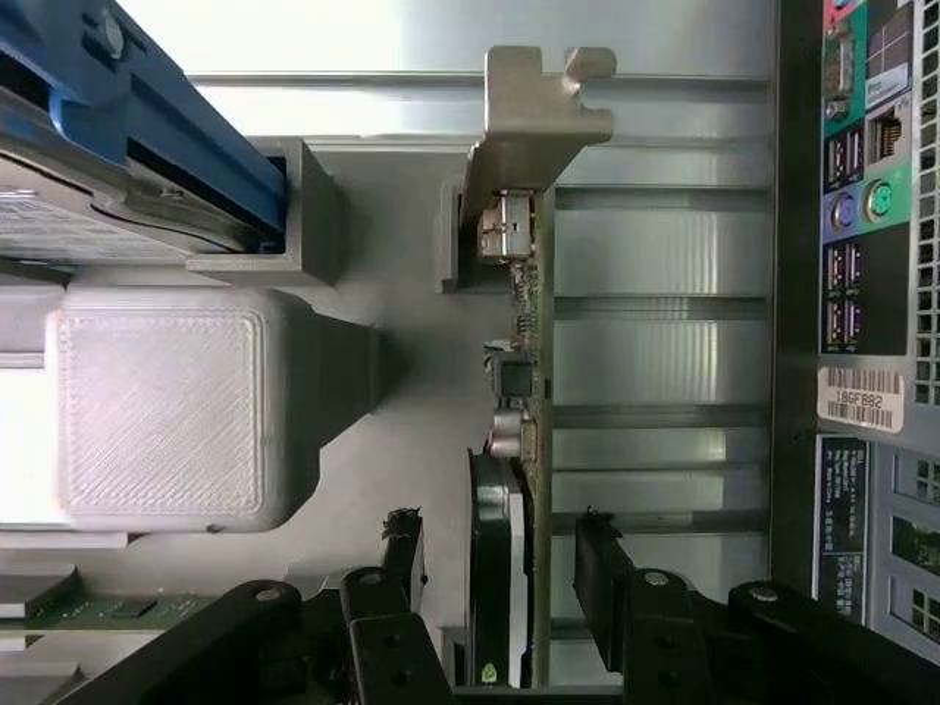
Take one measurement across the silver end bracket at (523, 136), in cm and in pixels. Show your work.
Real size: about 1.7 cm
Opposite edges: (483, 132), (595, 144)
Size in pixels = sqrt((595 - 483)^2 + (144 - 132)^2) = 113 px
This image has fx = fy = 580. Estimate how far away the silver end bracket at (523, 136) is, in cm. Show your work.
Distance from the camera = focal length * real size / size in pixels = 580 * 1.7 / 113 = 8.7 cm
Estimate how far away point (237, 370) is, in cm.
6.3
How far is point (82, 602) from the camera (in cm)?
19.5
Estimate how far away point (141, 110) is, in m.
0.089
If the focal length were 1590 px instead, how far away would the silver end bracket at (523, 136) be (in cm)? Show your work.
Distance from the camera = focal length * real size / size in pixels = 1590 * 1.7 / 113 = 23.9 cm
